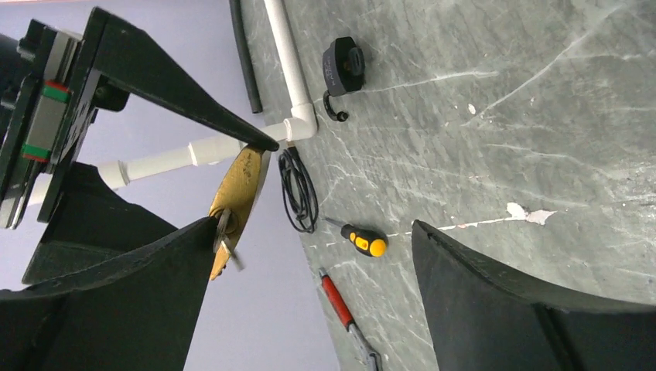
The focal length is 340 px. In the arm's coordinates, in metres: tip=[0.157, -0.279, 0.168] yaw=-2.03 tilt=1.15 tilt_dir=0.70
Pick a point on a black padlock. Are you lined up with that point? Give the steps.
Black padlock: at (343, 56)
Going straight down, the gripper lands at: (541, 164)
Offset right in the image ≈ -0.219 m
Offset up in the image ≈ 0.036 m
Image right, in the arm's axes = (cos(yaw), sin(yaw)) = (cos(-2.03), sin(-2.03)) = (-0.443, -0.896)
Image up, in the arm's axes = (-sin(yaw), cos(yaw)) = (0.896, -0.443)
Move = offset right · image right + offset up · image up = -0.219 · (-0.443, -0.896) + 0.036 · (0.896, -0.443) = (0.129, 0.180) m
New position = tip + move = (0.157, -0.279) + (0.129, 0.180) = (0.286, -0.099) m
Distance to move = √(0.129² + 0.180²) = 0.221 m
Lined up (within 0.02 m)? 0.221 ≥ 0.02, so no
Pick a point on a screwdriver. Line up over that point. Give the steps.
Screwdriver: at (367, 239)
Going straight down, the gripper lands at: (541, 164)
Offset right in the image ≈ -0.153 m
Offset up in the image ≈ -0.163 m
Image right, in the arm's axes = (cos(yaw), sin(yaw)) = (cos(-2.03), sin(-2.03)) = (-0.443, -0.896)
Image up, in the arm's axes = (-sin(yaw), cos(yaw)) = (0.896, -0.443)
Move = offset right · image right + offset up · image up = -0.153 · (-0.443, -0.896) + (-0.163) · (0.896, -0.443) = (-0.078, 0.209) m
New position = tip + move = (0.157, -0.279) + (-0.078, 0.209) = (0.079, -0.070) m
Distance to move = √((-0.078)² + 0.209²) = 0.223 m
Lined up before moving (within 0.02 m)? 0.223 ≥ 0.02, so no
